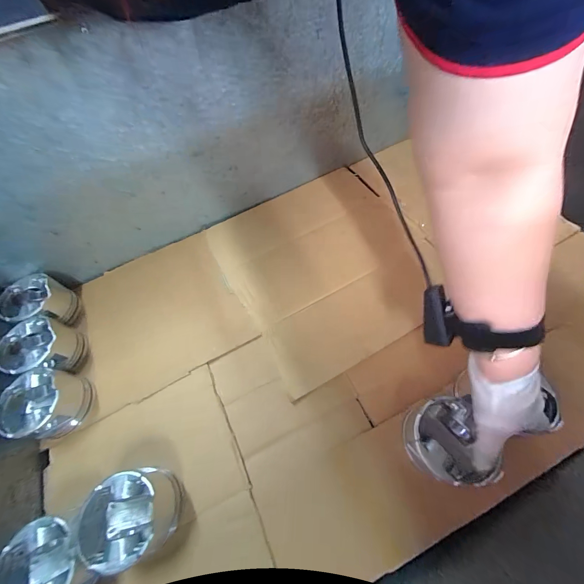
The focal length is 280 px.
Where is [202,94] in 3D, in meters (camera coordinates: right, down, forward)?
(-0.147, -0.325, 0.458)

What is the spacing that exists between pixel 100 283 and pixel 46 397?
10.30 inches

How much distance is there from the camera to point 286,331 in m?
0.540

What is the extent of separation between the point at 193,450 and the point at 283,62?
0.665 metres

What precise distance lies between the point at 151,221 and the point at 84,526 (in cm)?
52.3

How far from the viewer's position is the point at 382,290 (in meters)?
0.553

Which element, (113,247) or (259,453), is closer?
(259,453)

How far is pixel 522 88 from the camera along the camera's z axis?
182 mm

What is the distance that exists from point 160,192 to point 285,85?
0.317 metres

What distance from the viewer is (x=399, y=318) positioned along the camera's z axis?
51.0 cm

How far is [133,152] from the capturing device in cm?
48.0

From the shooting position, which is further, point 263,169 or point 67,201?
point 263,169

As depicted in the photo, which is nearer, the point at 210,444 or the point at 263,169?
the point at 210,444

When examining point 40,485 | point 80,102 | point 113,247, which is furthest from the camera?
point 113,247

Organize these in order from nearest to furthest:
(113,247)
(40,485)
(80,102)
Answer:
(80,102)
(40,485)
(113,247)

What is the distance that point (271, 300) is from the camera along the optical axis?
0.573 meters

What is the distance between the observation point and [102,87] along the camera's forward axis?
393 millimetres

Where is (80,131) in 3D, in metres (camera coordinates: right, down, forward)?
(-0.320, -0.244, 0.420)

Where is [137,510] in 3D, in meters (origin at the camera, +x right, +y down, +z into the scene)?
(-0.217, 0.305, 0.391)

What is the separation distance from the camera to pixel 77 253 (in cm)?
59.8

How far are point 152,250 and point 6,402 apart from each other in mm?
373

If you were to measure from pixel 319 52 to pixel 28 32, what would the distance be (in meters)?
0.417

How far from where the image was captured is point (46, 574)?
375 mm
